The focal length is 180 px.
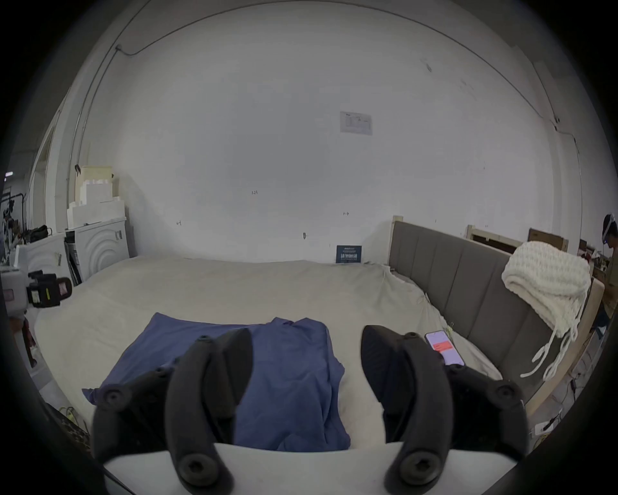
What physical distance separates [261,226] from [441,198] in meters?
1.374

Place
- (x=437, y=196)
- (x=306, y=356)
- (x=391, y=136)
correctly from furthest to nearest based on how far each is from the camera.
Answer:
(x=437, y=196) > (x=391, y=136) > (x=306, y=356)

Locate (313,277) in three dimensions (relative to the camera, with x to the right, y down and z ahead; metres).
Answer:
(0.019, 0.157, 0.955)

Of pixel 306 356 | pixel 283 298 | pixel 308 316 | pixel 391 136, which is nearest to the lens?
pixel 306 356

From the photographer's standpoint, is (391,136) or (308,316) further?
(391,136)

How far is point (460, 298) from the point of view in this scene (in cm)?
46.8

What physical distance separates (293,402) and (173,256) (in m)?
1.359

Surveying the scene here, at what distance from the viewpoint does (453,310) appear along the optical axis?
49.6 cm

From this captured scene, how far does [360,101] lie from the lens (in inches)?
38.85

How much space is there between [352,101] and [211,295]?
1455 millimetres

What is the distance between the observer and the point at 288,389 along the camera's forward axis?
335mm

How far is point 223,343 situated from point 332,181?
1.180m

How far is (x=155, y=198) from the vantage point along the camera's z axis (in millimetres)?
1123

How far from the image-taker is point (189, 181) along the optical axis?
3.624 feet

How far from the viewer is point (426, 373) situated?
0.168ft

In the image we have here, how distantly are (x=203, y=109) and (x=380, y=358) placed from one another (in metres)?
1.643

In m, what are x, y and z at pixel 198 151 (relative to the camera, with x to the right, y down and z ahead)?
(-0.804, -0.698, 1.053)

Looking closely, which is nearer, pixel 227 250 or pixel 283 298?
pixel 283 298

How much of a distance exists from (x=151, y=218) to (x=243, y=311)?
4.316ft

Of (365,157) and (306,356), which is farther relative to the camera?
(365,157)

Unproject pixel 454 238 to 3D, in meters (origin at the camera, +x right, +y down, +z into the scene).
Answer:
(0.549, -0.035, 0.550)

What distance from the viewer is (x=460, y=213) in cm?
117.5

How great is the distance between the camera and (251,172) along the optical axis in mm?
1111
